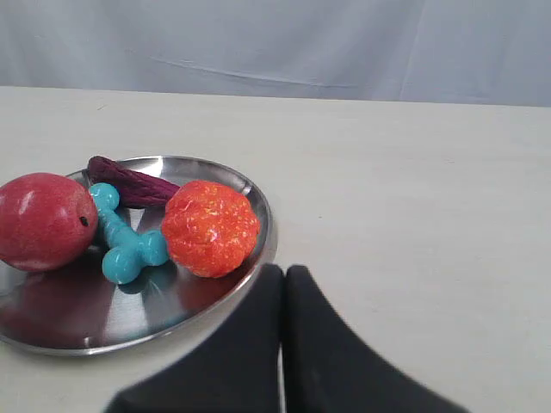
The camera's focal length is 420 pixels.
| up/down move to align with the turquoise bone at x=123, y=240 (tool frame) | Down: 0.094 m |
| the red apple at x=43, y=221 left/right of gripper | Left |
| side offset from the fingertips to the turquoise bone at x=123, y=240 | Left: 0.128 m |
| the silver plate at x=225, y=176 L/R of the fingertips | Left |
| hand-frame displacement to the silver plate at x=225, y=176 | Left: 0.052 m; down: 0.077 m; forward: 0.346 m |
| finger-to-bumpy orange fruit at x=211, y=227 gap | 0.220 m |
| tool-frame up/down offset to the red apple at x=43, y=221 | Down: 0.060 m |
